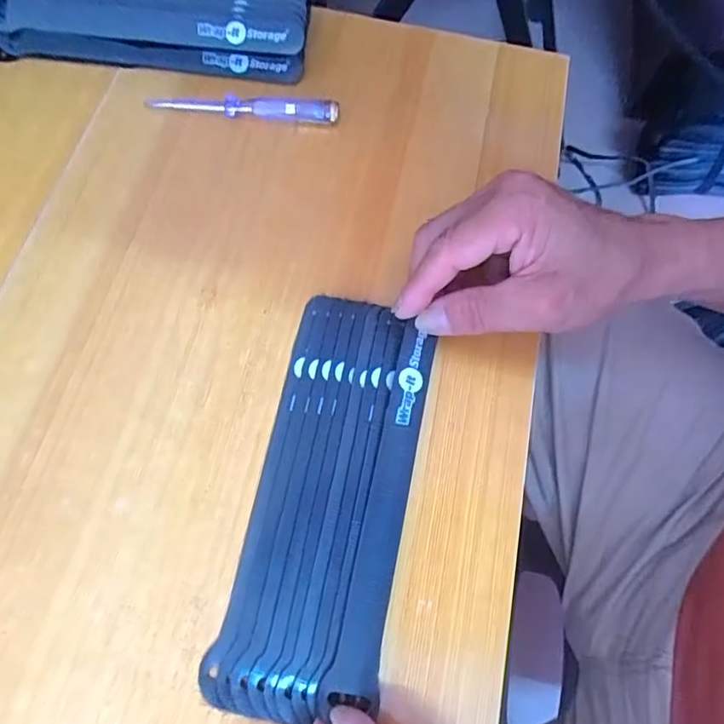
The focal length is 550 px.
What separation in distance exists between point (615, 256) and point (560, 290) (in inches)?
1.16

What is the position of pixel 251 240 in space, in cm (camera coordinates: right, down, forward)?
(-6.6, -7.3, 32.7)

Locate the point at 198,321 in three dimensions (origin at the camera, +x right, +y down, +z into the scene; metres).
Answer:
(-0.091, -0.023, 0.304)

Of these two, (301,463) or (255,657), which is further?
(301,463)

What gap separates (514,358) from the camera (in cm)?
30.0

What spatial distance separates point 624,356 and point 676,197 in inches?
31.25

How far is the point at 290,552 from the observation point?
262mm

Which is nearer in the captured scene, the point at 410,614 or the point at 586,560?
the point at 410,614

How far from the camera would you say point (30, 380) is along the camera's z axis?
11.27 inches

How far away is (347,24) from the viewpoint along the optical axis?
38.3 cm

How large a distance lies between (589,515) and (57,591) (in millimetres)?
336

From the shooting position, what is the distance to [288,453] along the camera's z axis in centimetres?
27.7

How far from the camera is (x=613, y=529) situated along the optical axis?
0.381 meters

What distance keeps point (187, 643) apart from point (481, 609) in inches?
5.36

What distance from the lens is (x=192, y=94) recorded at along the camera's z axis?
1.185 ft

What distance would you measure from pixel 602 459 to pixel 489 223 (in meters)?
0.222

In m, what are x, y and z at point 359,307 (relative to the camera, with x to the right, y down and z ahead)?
(-0.001, -0.030, 0.303)

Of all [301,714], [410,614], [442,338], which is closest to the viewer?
[301,714]

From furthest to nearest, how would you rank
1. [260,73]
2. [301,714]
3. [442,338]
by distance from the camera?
1. [260,73]
2. [442,338]
3. [301,714]

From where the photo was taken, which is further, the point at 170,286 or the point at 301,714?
the point at 170,286

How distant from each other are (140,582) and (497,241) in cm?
22.8

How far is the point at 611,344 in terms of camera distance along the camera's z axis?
1.193 feet

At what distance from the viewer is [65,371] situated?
0.947 ft
